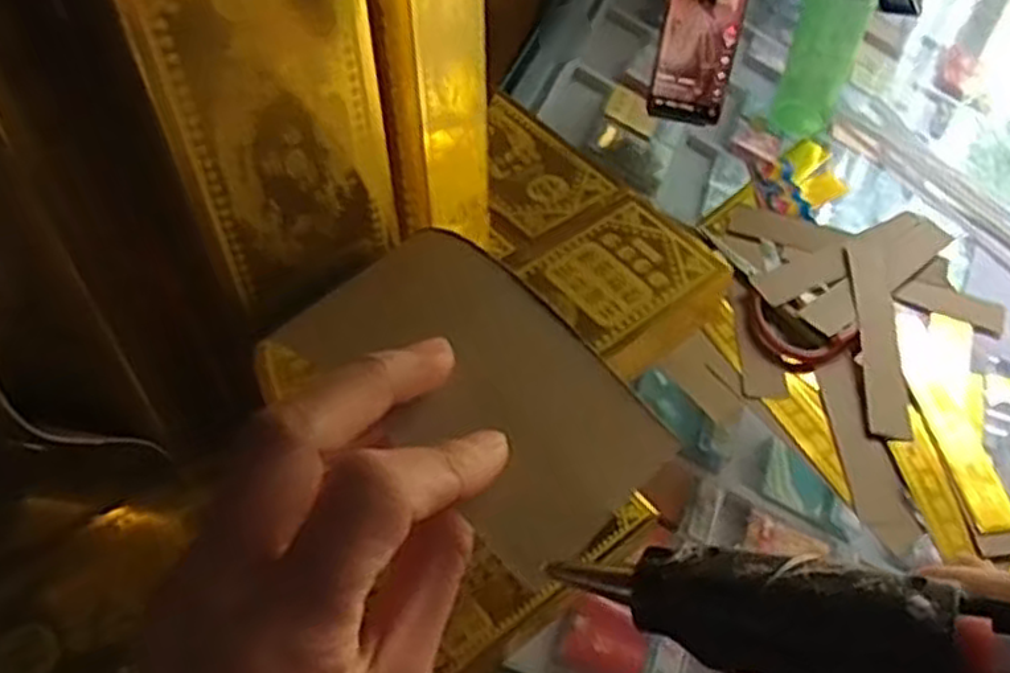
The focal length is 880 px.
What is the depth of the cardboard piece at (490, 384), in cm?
24.5
